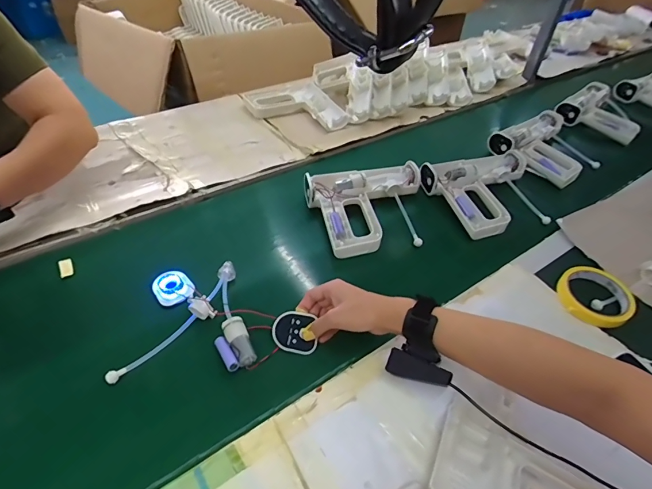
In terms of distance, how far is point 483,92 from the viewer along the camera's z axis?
1.078 meters

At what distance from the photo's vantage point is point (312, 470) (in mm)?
388

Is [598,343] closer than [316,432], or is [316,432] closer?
[316,432]

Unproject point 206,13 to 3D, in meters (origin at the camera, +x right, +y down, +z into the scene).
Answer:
(-0.413, -0.796, 1.357)

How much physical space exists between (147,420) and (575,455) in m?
0.611

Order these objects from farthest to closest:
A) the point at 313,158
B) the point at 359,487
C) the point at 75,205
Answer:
the point at 313,158 > the point at 75,205 > the point at 359,487

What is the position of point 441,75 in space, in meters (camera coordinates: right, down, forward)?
(0.304, -0.445, 1.038)

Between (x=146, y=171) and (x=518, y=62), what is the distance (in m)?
1.128

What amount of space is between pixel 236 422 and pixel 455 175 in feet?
2.015

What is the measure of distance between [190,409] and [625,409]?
0.628 meters

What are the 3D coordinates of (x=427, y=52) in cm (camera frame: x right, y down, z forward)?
(27.4, -51.9, 106.1)

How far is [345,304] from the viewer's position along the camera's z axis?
0.455m

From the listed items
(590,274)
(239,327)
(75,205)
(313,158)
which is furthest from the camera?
(313,158)

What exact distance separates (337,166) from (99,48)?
2.816 feet

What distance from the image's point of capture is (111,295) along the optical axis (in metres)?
0.665

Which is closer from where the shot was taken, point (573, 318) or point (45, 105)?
point (573, 318)

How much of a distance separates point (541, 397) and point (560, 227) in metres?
0.374

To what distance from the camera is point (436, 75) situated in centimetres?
103.7

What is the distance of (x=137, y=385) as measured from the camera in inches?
26.08

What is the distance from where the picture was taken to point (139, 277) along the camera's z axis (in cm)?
68.5

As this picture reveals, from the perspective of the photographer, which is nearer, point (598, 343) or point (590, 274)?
point (598, 343)

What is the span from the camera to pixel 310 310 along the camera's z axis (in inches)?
20.58

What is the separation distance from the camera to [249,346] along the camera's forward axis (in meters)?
0.481
